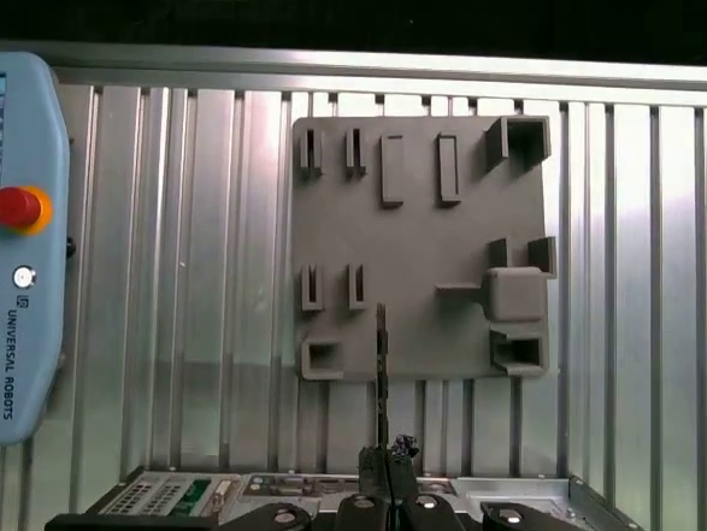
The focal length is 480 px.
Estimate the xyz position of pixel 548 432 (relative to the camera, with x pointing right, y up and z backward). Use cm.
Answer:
(16.1, -13.8, -39.1)

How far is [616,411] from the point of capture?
392 mm

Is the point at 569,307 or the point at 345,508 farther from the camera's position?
the point at 569,307

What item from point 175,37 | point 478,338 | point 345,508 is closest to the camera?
point 345,508

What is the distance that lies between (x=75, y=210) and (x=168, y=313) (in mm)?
115

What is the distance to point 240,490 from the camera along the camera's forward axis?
0.340m

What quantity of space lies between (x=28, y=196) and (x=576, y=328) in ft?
1.418

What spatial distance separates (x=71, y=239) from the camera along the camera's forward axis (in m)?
0.368

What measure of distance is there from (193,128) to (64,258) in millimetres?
144

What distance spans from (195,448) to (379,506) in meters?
0.315

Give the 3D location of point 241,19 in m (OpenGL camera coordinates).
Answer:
(-0.283, 0.621, -1.202)

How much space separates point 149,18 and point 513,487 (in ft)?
4.292

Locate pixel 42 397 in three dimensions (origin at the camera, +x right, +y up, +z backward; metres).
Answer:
(-0.230, -0.098, -0.349)

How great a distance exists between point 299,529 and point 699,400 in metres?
0.423

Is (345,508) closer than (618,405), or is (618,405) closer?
(345,508)

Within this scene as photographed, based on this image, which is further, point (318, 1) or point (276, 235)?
point (318, 1)

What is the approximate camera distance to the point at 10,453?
0.378m

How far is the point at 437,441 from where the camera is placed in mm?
389

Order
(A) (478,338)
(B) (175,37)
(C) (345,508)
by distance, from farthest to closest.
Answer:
1. (B) (175,37)
2. (A) (478,338)
3. (C) (345,508)

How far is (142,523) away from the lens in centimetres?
25.3

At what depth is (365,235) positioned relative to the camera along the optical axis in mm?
390

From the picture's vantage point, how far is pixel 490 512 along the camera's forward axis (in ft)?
0.365

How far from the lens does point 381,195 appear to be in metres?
0.392
